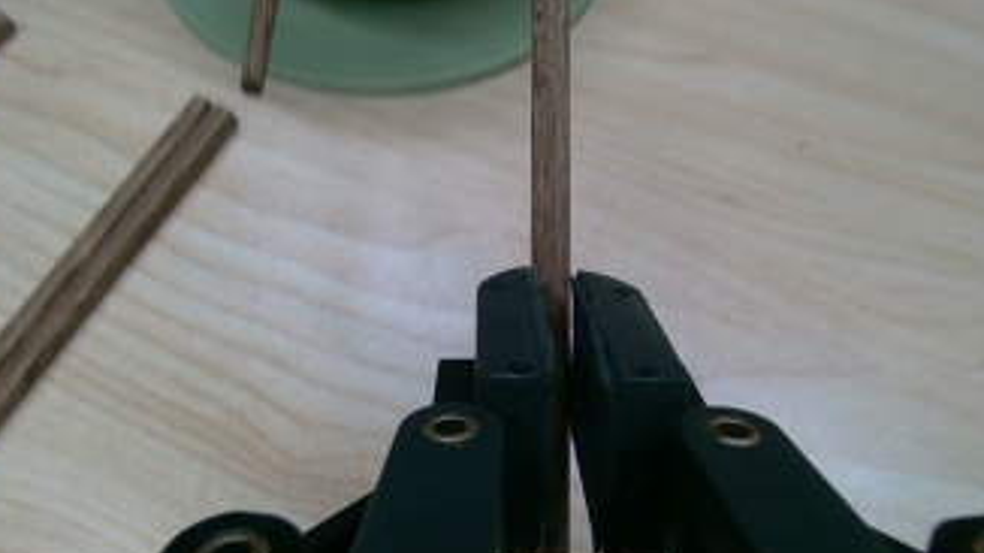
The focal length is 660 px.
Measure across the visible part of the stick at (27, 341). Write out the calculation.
Actual size ≈ 1.4 cm
Opposite edges: (7, 325), (51, 361)
Apparent size = √((51 - 7)² + (361 - 325)²) = 57 px
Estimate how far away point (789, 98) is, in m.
0.21
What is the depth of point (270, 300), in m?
0.17
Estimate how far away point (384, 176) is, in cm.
19.1
